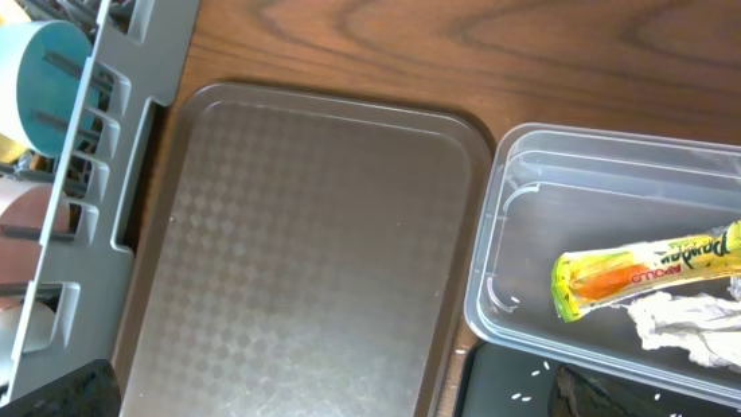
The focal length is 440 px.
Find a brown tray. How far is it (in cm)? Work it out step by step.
Pixel: (304, 269)
Edges: (141, 265), (451, 333)
Apparent size = sqrt((451 - 141)^2 + (333 - 265)^2) = 317 px
Physical size: about 30.2 cm
Distance = focal length * physical size / apparent size = 440 * 30.2 / 317 = 41.9 cm
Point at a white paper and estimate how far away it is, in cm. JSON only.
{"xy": [697, 330], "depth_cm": 28.6}
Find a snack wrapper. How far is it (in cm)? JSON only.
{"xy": [655, 260], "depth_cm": 29.7}
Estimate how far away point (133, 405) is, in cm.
42.7
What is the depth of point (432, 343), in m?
0.358
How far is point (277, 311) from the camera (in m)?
0.397
